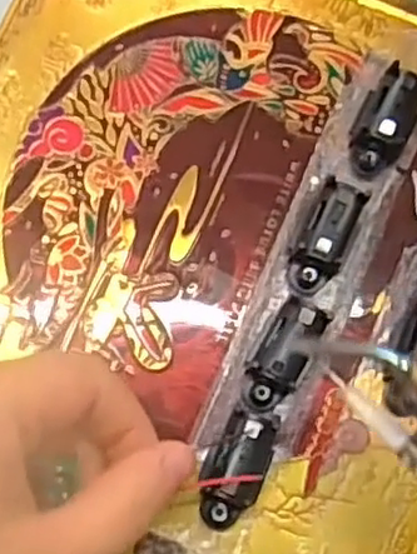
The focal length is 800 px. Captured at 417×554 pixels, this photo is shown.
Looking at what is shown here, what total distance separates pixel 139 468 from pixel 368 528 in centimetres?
8.0

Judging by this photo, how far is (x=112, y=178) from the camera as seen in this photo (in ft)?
0.840

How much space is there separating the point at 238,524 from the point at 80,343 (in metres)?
0.072

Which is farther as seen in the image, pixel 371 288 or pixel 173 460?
pixel 371 288

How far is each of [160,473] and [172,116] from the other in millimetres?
119

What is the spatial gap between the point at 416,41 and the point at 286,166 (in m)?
0.063

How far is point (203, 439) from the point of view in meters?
0.237

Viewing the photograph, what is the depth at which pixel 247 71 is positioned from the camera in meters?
0.268

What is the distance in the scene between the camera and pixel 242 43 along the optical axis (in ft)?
0.889

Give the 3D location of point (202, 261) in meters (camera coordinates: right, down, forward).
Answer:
(-0.002, -0.004, 0.251)

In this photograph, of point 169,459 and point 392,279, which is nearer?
point 169,459

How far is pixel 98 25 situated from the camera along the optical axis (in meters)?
0.269

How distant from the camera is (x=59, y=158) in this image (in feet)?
0.841

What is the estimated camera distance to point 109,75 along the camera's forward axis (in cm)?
26.4

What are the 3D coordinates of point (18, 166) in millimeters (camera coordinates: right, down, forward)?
(-60, -35, 255)

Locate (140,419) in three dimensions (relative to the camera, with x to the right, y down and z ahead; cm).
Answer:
(-1.8, 3.7, 20.7)

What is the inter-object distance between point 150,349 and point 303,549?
0.246ft

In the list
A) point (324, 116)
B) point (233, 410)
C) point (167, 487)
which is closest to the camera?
point (167, 487)

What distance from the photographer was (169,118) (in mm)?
262

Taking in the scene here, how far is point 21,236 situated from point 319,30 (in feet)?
0.395

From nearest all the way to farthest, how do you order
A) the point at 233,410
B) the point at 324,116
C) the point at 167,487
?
the point at 167,487 < the point at 233,410 < the point at 324,116

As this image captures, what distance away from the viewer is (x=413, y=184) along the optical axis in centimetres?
26.3

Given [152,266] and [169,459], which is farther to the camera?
[152,266]
